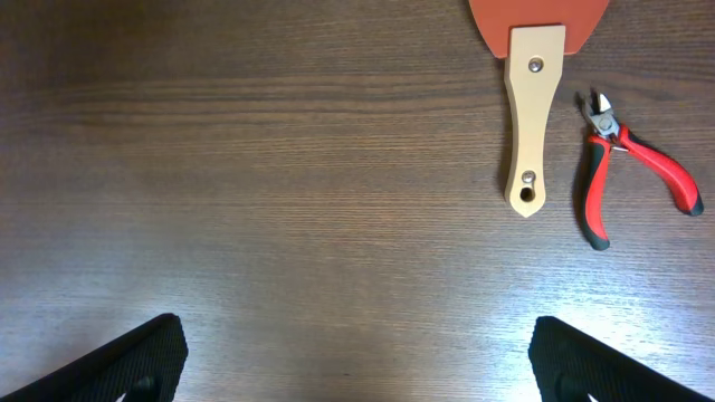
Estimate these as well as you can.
Query: After turning this image 90 degrees to the left, is the wooden handle in the bottom or top half?
Result: top
Query: To get the wooden handle more centred, should the arm rotate the camera a bit left?
Result: no
